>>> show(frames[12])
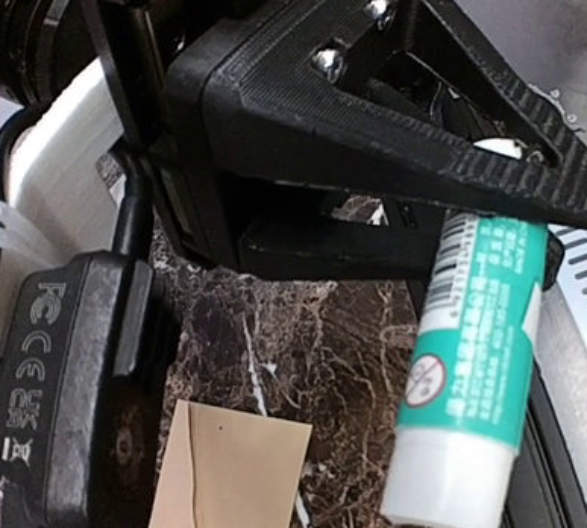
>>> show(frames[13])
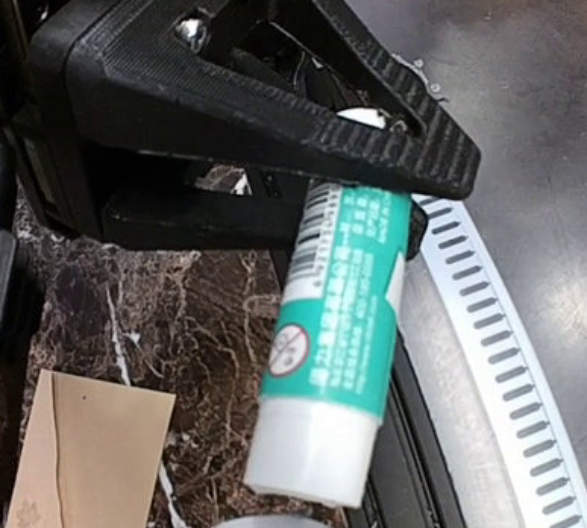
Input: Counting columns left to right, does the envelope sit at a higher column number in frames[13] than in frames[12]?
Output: No.
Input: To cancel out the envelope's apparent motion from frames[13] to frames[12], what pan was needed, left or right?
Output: Right.
